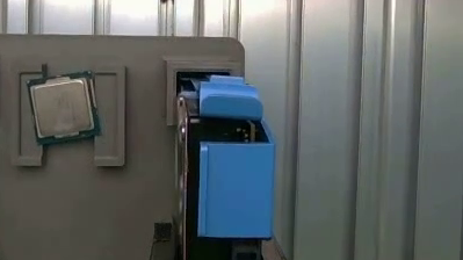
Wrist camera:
**Question:** Grasp planning: width of the processor chip at x=63, y=100?
**Answer:** Around 3.6 cm.

